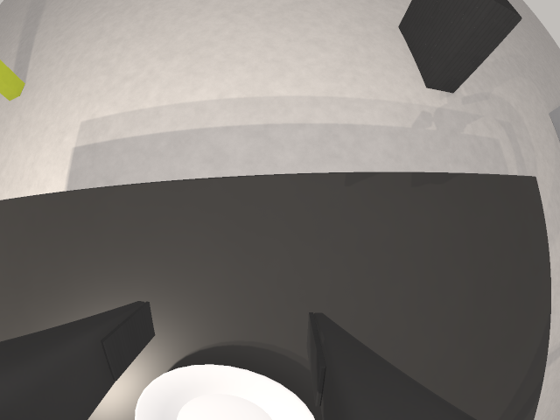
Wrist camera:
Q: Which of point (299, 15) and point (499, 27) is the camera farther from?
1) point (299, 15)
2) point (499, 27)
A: 1
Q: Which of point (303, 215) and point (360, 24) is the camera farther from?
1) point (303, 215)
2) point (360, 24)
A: 2
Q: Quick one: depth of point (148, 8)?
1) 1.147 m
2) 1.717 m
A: 1
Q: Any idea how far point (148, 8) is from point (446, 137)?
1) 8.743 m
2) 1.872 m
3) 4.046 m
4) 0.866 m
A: 2
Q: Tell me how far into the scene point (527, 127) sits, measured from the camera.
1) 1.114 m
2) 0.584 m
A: 1
